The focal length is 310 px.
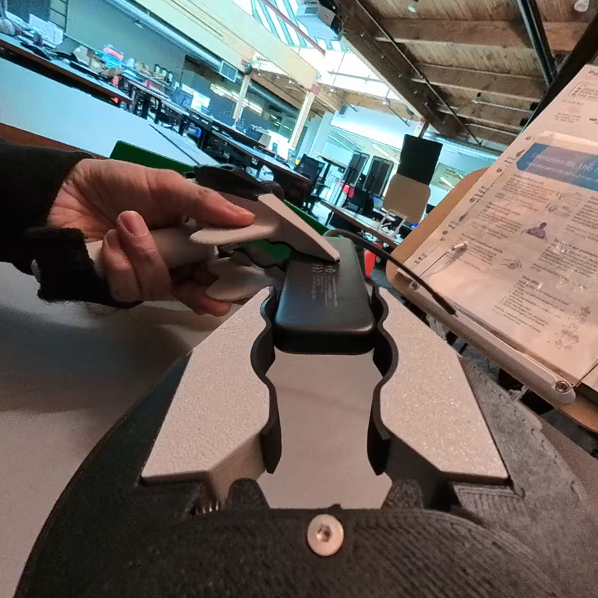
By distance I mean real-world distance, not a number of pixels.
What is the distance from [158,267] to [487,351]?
33.9cm

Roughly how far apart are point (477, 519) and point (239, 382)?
0.196ft

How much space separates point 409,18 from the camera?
5009 millimetres

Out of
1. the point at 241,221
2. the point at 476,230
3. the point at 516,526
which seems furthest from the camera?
the point at 476,230

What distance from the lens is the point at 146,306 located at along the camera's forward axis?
0.313 metres

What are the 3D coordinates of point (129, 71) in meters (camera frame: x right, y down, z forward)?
(-2.607, -3.518, 5.357)

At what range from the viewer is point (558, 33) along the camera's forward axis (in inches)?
138.65

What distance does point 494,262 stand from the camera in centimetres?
38.0

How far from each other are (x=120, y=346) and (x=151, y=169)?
0.137 metres

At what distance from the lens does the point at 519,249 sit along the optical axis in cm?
37.3

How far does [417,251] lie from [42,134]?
682 mm

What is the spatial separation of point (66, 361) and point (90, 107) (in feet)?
4.362

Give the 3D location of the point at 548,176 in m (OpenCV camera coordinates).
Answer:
(0.333, -0.161, 0.398)

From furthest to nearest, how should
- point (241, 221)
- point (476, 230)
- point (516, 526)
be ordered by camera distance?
1. point (476, 230)
2. point (241, 221)
3. point (516, 526)

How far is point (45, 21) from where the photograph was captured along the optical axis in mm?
4758

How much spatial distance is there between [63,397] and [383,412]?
0.680 ft

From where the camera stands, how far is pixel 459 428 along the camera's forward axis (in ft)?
0.218

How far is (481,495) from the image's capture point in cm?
5.4

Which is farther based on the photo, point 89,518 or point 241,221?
point 241,221

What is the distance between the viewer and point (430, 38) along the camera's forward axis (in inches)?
186.49

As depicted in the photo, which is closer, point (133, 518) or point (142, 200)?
point (133, 518)

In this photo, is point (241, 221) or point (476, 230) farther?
point (476, 230)

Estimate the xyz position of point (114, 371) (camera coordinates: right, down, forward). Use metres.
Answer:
(-0.129, 0.052, 0.230)
